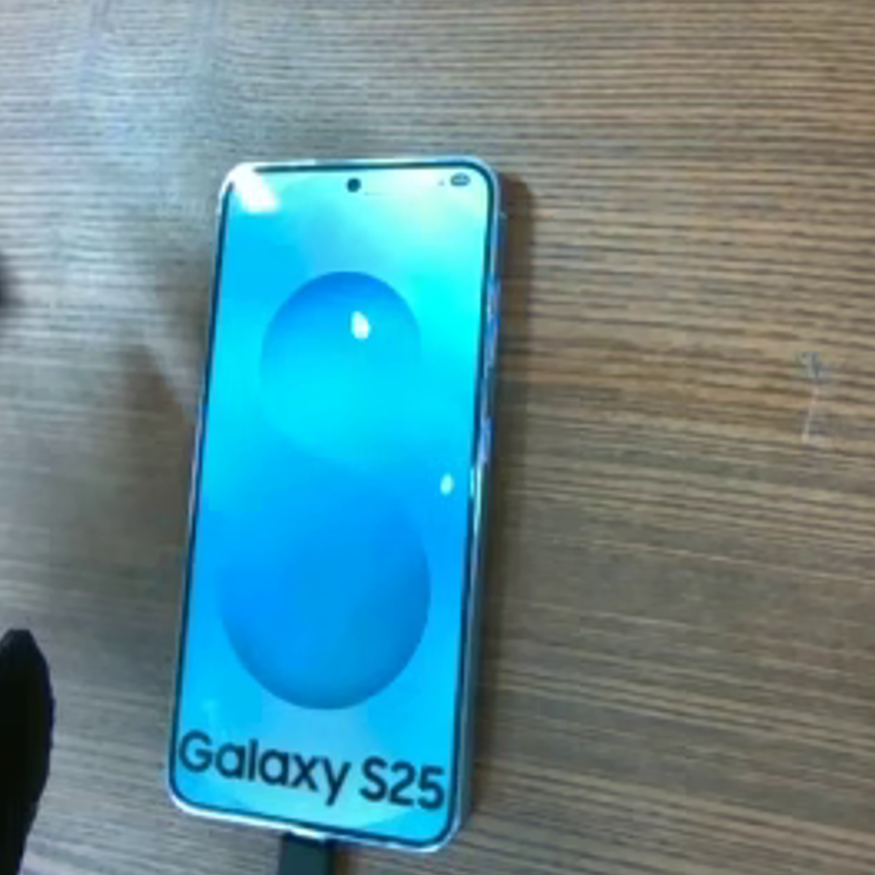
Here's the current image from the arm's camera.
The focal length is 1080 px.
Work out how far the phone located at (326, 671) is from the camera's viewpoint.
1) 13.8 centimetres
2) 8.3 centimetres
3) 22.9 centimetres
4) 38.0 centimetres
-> 3
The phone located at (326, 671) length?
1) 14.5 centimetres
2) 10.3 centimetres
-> 1
